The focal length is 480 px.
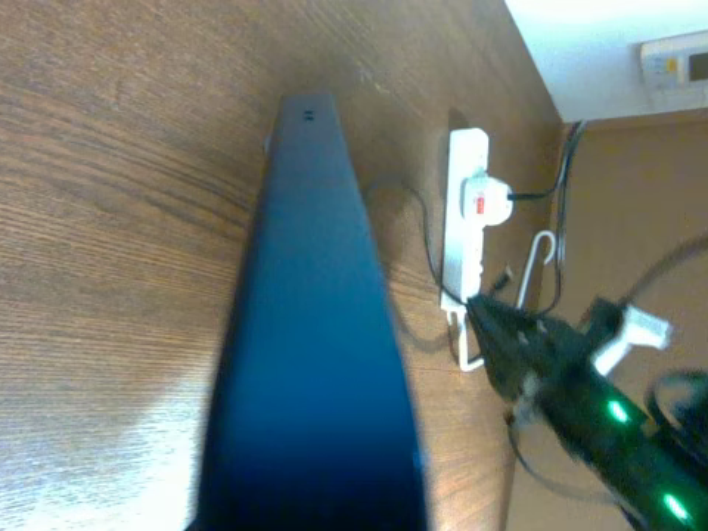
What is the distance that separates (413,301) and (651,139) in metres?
0.665

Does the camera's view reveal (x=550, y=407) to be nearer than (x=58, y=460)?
No

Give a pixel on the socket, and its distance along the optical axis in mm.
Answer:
[466,162], 546 mm

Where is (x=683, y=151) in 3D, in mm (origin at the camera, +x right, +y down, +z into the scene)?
(560, -196, 871)

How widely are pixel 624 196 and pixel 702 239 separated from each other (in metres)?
0.138

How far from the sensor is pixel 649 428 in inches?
13.60

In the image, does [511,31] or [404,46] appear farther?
[511,31]

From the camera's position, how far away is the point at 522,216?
0.806 m

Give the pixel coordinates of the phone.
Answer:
(307, 325)

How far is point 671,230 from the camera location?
855mm

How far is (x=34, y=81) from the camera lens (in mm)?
195

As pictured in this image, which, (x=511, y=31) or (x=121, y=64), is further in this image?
(x=511, y=31)

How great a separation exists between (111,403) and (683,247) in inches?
35.64

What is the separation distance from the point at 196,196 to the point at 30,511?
23.3 centimetres

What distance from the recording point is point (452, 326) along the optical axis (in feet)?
1.955

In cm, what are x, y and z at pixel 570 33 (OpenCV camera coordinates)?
(30.7, -33.3, 71.4)

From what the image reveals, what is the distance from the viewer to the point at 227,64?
0.283m

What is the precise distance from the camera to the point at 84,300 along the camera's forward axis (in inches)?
8.70

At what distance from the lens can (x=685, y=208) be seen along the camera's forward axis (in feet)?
2.793
